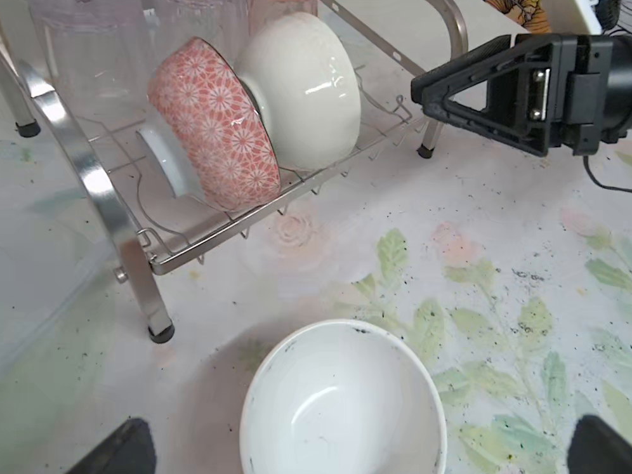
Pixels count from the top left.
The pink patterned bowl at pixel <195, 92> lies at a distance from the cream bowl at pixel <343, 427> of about 225 mm.
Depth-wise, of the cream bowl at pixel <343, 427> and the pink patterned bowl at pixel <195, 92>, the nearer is the pink patterned bowl.
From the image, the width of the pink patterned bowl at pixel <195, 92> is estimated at 67 mm.
